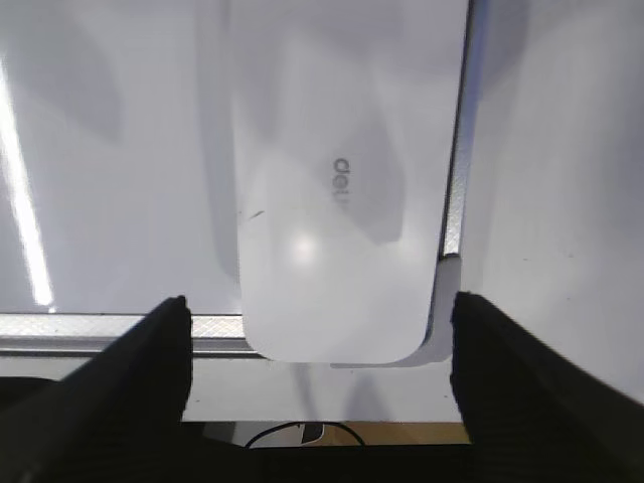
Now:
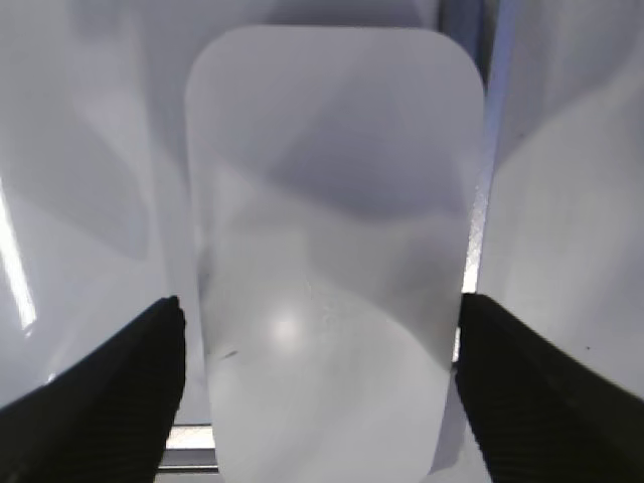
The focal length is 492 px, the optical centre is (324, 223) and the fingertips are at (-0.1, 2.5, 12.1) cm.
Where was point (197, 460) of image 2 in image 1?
[224, 347]
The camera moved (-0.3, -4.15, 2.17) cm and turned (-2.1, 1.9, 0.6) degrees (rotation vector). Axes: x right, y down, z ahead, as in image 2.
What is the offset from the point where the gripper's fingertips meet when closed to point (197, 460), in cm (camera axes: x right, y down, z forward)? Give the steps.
In image 1: (224, 347)
Lens distortion: small
Corrected for the turn = (224, 347) rotated by (2.1, -1.9, -0.6) degrees = (209, 330)
Parallax in y = 330 - 460 = -130 px
Pixels from centre = 330 - 223 = 107 px
Depth = (focal length * move down - pixels from centre * move ahead) / parallax = (492 * (-4.15) - 107 * 2.17) / (-130) = (-2041.8 - 232.19) / (-130) = -2273.99 / (-130) = 17.5 cm
Right of the camera = (x - centre x) * depth / focal length = (197 - 324) * 17.5 / 492 = -4.5 cm
Down from the camera = (y - centre y) * depth / focal length = (460 - 223) * 17.5 / 492 = 8.4 cm
Offset = (right, down, depth) - fingertips = (-4.5, 8.4, 17.5) - (-0.1, 2.5, 12.1) = (-4.4, 5.9, 5.4) cm
Between the fingers? no
